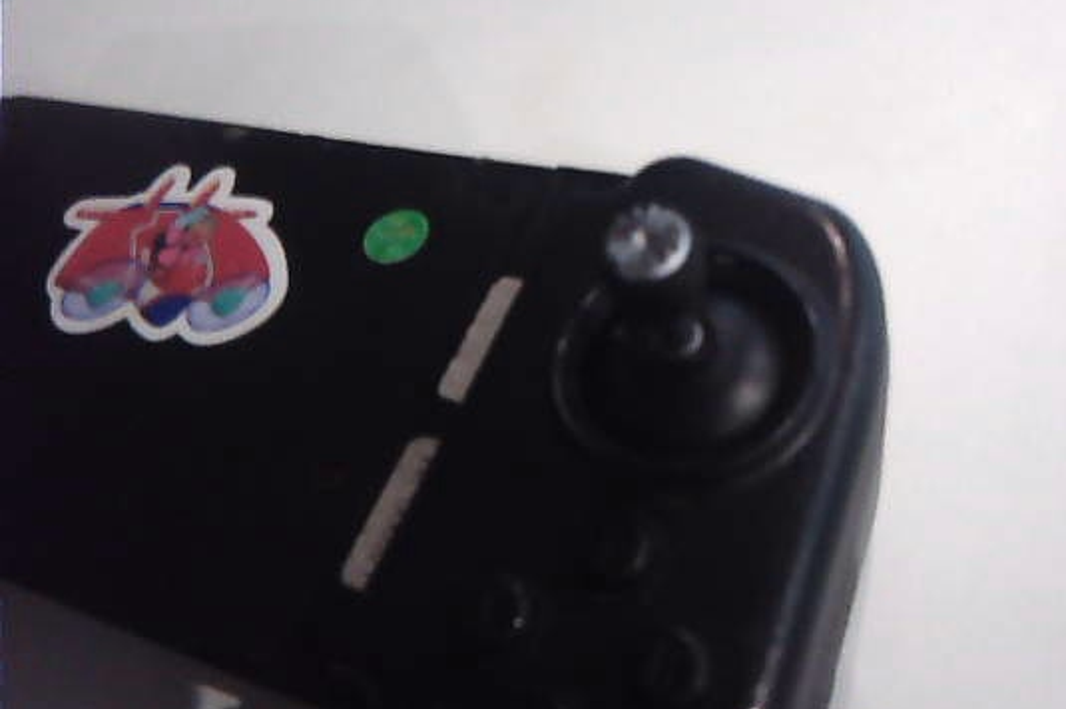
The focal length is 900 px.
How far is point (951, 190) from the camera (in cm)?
14.6
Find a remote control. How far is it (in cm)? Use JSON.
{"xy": [399, 502], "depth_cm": 10.5}
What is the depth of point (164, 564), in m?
0.11
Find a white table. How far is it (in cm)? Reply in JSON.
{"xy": [1039, 202], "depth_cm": 14.1}
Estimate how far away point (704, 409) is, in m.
0.09
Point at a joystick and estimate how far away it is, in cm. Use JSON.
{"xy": [650, 247], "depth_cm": 8.2}
